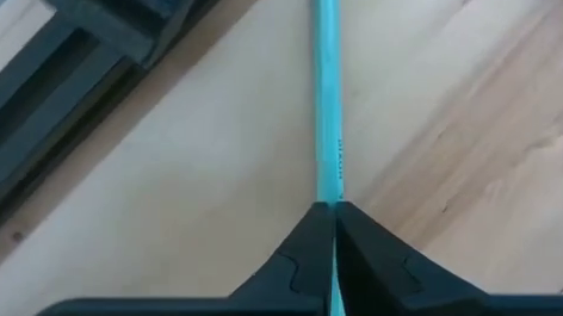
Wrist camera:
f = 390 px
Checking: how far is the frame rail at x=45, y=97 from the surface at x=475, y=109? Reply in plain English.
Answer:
The frame rail at x=45, y=97 and the surface at x=475, y=109 are 4.5 inches apart.
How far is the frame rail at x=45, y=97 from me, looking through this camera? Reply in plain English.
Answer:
Measured from the camera, the frame rail at x=45, y=97 is 3.7 inches away.
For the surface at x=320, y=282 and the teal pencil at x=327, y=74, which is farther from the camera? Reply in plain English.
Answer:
Depth comparison of the surface at x=320, y=282 and the teal pencil at x=327, y=74: the farther is the teal pencil at x=327, y=74.
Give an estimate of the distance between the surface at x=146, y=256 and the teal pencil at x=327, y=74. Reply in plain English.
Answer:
A straight line from the surface at x=146, y=256 to the teal pencil at x=327, y=74 would be 3.0 inches long.
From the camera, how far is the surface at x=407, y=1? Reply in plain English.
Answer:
The scene depth at the surface at x=407, y=1 is 4.2 inches.
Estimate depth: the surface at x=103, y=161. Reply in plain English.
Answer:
The distance between the lens and the surface at x=103, y=161 is 4.5 inches.
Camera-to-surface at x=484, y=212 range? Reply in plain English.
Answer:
The z-distance from the camera to the surface at x=484, y=212 is 4.4 inches.
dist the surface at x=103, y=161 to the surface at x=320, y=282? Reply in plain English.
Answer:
The surface at x=103, y=161 and the surface at x=320, y=282 are 3.1 inches apart.
